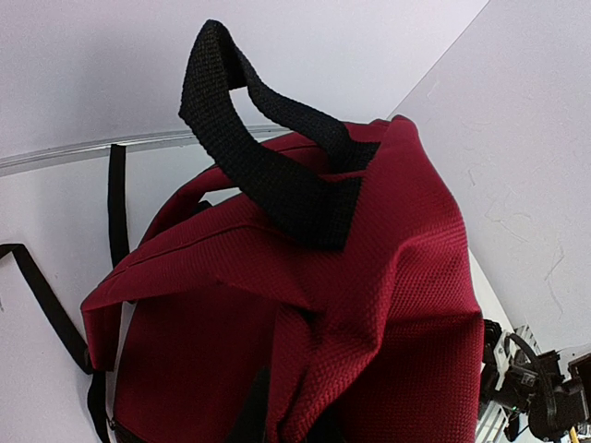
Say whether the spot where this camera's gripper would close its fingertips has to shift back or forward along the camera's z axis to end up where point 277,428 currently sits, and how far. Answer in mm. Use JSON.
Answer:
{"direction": "back", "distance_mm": 33}

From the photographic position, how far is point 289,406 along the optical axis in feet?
0.21

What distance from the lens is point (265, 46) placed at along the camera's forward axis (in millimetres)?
466

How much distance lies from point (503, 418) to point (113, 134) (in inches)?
37.75

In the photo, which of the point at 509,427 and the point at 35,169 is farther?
the point at 509,427

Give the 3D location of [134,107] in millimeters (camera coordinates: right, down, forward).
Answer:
(-243, -172, 439)

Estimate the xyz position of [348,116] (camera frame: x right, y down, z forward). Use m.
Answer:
(0.161, -0.261, 0.792)

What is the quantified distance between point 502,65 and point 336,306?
855mm

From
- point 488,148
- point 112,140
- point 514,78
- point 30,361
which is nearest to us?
point 30,361

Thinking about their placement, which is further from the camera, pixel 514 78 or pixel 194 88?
pixel 514 78

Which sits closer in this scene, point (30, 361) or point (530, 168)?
point (30, 361)

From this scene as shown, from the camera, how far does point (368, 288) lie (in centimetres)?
6.8

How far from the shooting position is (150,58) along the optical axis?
1.245 feet

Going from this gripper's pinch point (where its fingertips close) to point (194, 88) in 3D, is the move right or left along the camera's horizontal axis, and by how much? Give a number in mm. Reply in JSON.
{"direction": "left", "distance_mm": 26}

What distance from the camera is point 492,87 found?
643 mm

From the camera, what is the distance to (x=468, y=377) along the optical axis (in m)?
0.07

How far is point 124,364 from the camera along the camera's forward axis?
28.7 centimetres

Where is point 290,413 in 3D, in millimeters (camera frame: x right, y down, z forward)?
(1, 46, 64)

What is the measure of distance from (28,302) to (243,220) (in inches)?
14.01

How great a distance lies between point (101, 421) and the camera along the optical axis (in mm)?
247

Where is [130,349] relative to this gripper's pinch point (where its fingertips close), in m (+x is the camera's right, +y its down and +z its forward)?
(-0.171, 0.094, 0.199)

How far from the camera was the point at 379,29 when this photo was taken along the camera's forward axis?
0.54m

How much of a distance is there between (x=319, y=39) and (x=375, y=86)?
0.27m

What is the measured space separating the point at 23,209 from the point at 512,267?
104.7 centimetres

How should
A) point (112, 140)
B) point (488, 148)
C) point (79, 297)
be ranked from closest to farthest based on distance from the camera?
point (79, 297) → point (112, 140) → point (488, 148)

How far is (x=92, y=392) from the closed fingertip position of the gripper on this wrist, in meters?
0.30
